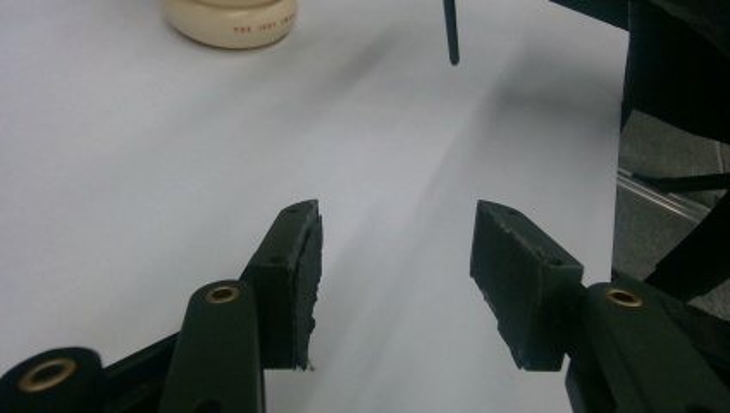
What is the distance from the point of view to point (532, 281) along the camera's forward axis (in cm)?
7.4

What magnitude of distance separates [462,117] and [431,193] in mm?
84

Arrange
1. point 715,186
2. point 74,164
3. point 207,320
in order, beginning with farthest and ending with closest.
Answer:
point 715,186
point 74,164
point 207,320

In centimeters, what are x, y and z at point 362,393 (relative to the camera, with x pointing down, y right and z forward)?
(8.1, 0.0, 16.1)

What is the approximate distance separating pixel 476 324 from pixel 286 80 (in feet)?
0.681

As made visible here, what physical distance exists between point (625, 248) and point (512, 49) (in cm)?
78.1

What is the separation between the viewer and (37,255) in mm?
170

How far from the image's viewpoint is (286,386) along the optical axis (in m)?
0.157

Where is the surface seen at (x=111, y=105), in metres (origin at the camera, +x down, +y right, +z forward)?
(-0.062, -0.156, 0.229)

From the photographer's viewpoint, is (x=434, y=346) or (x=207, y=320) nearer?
(x=207, y=320)

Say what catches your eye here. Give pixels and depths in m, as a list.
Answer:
- cream holder (233, 23): 0.258 m
- white table (157, 155): 0.214 m

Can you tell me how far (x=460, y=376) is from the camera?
6.80 inches

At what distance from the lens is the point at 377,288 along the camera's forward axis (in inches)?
7.52

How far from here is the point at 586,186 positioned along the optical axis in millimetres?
265

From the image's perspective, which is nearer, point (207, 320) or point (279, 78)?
point (207, 320)

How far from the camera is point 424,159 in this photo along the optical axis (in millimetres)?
251

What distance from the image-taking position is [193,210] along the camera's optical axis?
0.198 m

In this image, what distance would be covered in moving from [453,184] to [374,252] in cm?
7.6
